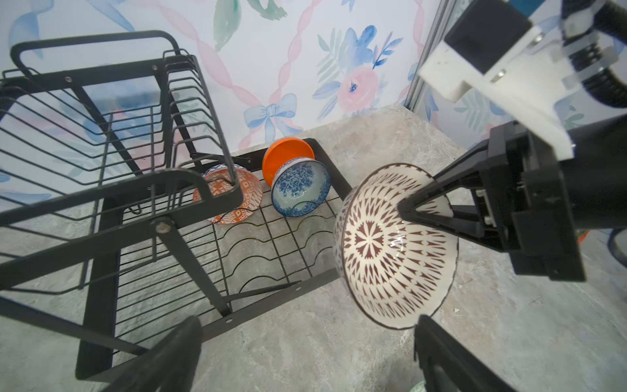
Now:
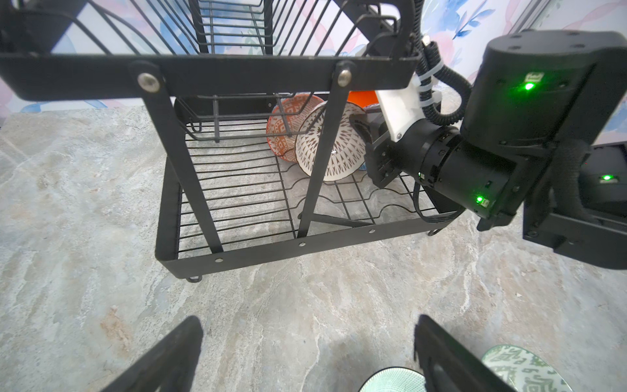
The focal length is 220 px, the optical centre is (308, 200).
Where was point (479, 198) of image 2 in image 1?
moved
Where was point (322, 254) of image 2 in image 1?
[262, 316]
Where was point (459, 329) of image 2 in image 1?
[400, 363]
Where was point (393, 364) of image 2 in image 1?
out of view
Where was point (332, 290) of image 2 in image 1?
[273, 352]
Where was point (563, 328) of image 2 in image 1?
[500, 334]
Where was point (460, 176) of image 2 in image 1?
moved
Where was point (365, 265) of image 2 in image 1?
[306, 316]
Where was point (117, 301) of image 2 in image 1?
out of view
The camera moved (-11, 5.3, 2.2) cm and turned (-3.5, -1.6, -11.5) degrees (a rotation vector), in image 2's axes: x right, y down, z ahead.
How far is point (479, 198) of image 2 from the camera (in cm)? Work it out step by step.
Match in image 1: it moved, so can't triangulate
Depth ≈ 18.5 cm
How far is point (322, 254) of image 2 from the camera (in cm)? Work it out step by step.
Match in image 1: (262, 316)
Lens distortion: small, but non-square pixels can throw off triangulation
Depth ≈ 32.5 cm
